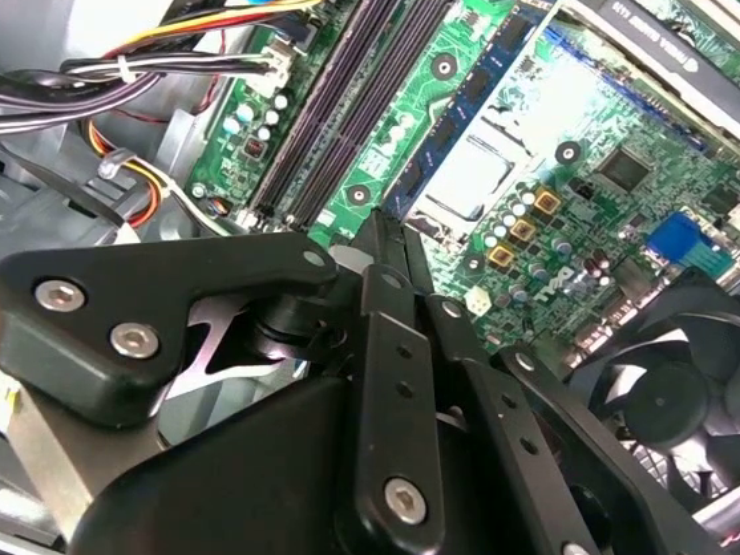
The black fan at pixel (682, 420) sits 8.0 inches from the camera.
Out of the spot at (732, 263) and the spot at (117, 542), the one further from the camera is the spot at (732, 263).
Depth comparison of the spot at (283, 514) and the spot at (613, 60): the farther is the spot at (613, 60).
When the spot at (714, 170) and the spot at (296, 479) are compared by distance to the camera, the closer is the spot at (296, 479).
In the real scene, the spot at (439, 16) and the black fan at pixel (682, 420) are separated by 7.6 inches, point to point.
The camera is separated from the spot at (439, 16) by 9.1 inches.
